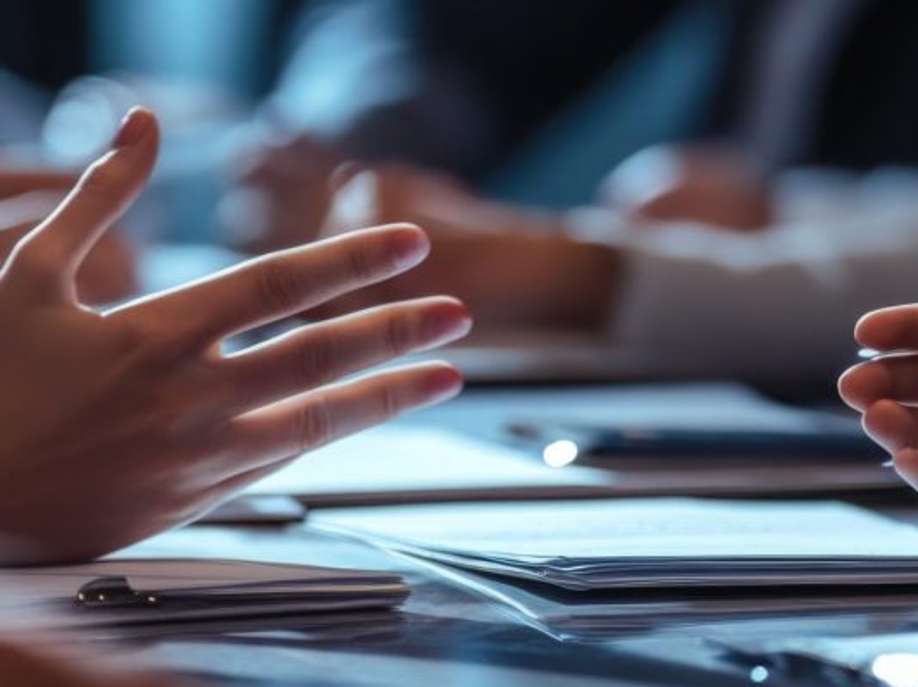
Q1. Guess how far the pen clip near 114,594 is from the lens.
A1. about 0.896 m

